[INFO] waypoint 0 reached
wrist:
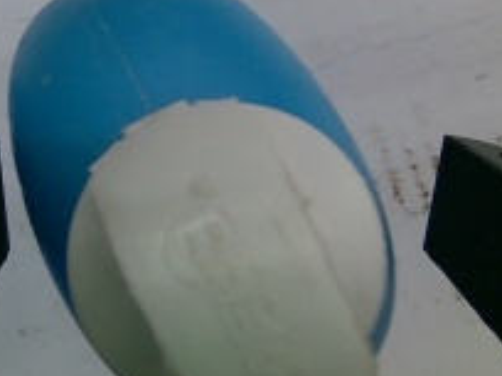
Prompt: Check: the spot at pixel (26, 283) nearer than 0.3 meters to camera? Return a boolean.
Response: true

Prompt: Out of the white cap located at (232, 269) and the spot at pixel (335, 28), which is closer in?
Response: white cap located at (232, 269)

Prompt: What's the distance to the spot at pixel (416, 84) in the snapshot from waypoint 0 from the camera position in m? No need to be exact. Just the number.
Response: 0.25

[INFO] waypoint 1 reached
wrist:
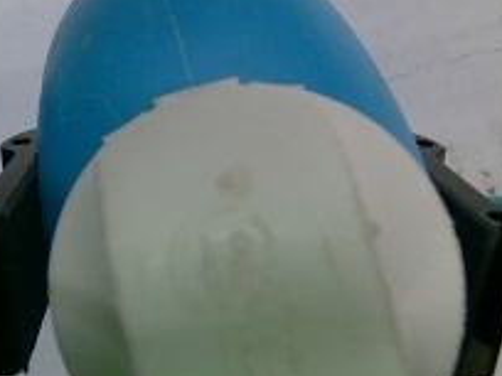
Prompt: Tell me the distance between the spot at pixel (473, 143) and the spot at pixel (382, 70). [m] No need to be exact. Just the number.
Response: 0.05

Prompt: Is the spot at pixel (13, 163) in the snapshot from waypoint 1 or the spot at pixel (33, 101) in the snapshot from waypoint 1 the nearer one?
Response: spot at pixel (13, 163) in the snapshot from waypoint 1

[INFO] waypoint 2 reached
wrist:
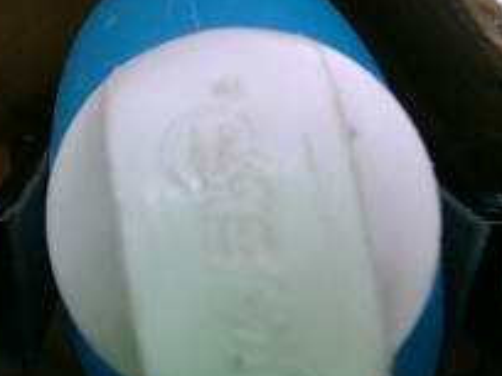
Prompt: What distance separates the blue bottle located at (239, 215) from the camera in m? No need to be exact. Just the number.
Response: 0.06

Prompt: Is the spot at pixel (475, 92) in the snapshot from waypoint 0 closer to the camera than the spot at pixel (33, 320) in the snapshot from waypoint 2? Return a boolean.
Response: false

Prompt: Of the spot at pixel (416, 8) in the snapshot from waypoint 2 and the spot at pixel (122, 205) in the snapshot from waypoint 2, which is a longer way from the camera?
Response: spot at pixel (416, 8) in the snapshot from waypoint 2

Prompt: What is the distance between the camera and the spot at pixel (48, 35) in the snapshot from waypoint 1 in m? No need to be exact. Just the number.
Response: 0.23

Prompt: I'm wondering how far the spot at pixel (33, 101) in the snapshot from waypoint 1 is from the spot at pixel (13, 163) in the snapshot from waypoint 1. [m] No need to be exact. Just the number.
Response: 0.15

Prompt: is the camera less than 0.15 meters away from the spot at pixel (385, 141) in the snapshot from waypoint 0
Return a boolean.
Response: false

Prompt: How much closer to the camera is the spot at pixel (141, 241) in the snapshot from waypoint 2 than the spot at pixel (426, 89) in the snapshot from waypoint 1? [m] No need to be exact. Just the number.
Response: 0.18

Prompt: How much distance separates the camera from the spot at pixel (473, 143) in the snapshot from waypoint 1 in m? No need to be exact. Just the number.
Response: 0.24

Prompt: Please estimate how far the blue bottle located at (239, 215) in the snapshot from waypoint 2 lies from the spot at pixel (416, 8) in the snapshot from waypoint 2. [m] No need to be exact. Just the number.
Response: 0.05

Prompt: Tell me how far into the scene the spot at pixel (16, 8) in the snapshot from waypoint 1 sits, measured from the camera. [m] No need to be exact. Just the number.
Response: 0.23

